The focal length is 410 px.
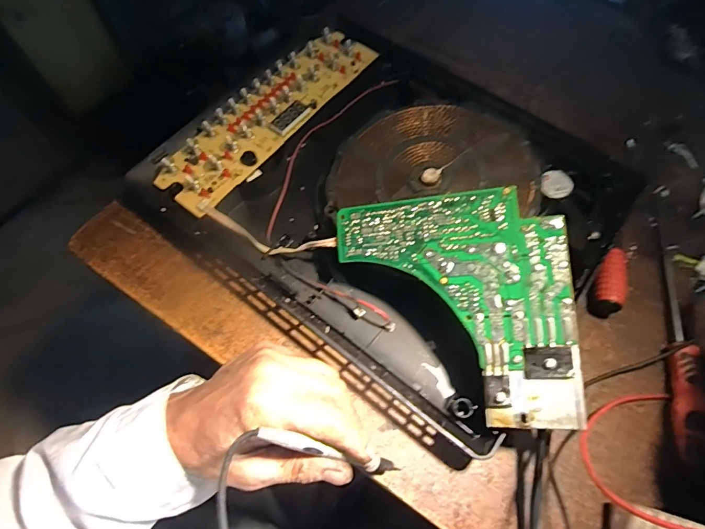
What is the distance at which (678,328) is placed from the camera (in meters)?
0.344

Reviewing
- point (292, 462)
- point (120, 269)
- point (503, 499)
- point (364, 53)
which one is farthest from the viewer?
point (364, 53)

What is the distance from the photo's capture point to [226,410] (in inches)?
10.19

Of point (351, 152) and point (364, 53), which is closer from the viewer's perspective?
point (351, 152)

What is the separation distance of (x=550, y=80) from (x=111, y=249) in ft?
1.644

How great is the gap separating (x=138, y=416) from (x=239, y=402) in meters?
0.095

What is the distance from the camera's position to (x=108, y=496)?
285mm

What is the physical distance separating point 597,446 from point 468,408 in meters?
0.107

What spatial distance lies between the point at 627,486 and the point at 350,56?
462mm

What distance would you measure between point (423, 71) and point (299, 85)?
0.133 metres

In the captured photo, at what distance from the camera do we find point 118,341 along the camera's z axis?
1.199 m

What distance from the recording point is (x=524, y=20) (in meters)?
0.509

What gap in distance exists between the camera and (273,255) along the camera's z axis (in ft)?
1.189

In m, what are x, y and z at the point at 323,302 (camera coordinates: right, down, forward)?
(-0.024, 0.032, 0.348)

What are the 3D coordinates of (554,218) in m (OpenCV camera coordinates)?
(0.138, -0.032, 0.284)

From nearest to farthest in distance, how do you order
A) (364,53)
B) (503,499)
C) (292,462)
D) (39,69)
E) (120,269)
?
(292,462) < (503,499) < (120,269) < (364,53) < (39,69)

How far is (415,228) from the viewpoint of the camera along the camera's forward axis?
0.313 metres

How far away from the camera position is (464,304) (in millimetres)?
295

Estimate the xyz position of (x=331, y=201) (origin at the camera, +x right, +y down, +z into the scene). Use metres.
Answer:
(-0.019, -0.057, 0.374)

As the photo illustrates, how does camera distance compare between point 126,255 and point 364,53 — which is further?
point 364,53

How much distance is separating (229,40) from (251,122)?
122.7 cm

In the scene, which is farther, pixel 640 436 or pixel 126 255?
pixel 126 255

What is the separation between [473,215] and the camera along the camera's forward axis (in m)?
0.301
